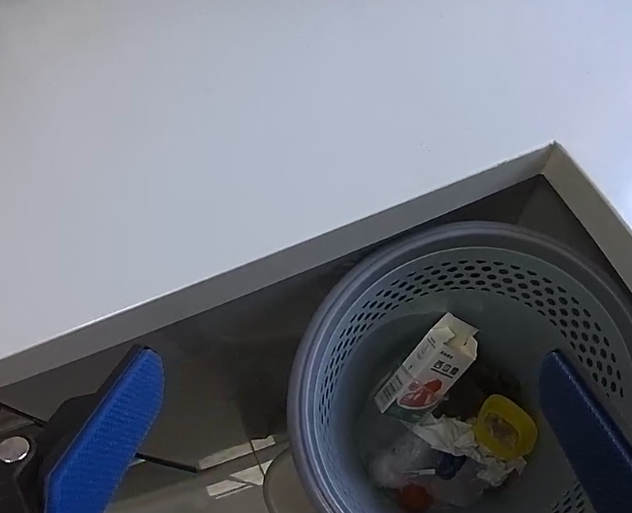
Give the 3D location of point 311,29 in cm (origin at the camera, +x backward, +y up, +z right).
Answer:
(-38.2, 19.5, -0.6)

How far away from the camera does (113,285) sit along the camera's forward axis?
273 millimetres

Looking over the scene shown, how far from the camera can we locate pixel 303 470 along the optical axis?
11.22 inches

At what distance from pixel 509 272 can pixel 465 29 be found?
8.45 inches

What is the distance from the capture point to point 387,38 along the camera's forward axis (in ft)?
1.216

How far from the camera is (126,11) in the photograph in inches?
16.79

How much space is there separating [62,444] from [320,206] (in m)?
0.231

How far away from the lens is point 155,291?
0.270 meters

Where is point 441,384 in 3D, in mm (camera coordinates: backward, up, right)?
(-470, -133, 126)

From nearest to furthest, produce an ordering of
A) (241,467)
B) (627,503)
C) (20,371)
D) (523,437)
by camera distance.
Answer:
(627,503)
(20,371)
(523,437)
(241,467)

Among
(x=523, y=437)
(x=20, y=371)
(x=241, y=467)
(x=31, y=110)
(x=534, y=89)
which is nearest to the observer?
(x=20, y=371)

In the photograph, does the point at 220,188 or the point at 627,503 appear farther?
the point at 220,188

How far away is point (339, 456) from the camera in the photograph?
1.361 feet

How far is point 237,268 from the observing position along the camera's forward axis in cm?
27.7

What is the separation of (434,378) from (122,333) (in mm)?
309

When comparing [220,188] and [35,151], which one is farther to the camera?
[35,151]

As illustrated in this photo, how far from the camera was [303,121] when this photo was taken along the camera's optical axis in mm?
327

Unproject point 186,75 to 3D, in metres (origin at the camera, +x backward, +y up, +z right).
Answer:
(-0.362, 0.144, -0.107)

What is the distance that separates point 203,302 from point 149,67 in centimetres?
21.8

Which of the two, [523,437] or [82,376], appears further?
[523,437]

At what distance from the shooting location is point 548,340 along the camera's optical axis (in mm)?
411

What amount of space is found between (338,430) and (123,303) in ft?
0.820

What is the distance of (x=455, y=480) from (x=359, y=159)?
1.226 ft
